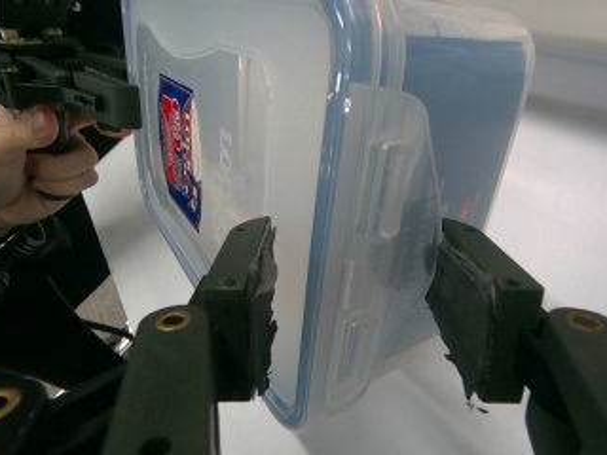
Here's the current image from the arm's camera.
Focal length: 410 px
Find which of the spot at pixel [448, 364] and the spot at pixel [511, 163] lies farther from the camera.
(A) the spot at pixel [448, 364]
(B) the spot at pixel [511, 163]

B

How long would a straight line from the spot at pixel [344, 433] to the spot at pixel [549, 154] be?
(A) 17cm
(B) 31cm

A

Not the pixel distance, the real one: how far is the spot at pixel [448, 364] from the spot at pixel [57, 334]?
(A) 20cm
(B) 13cm
(C) 45cm
(D) 30cm

C

how far away is the spot at pixel [57, 334] from the camera in this shot
(A) 47cm
(B) 71cm

A

How far are the spot at pixel [600, 114] and the spot at pixel [6, 126] from each other?
(A) 32cm
(B) 47cm

A

Figure out the depth difference between the spot at pixel [6, 126] and the closer spot at pixel [549, 154]
(A) 21cm
(B) 9cm
(C) 4cm

C

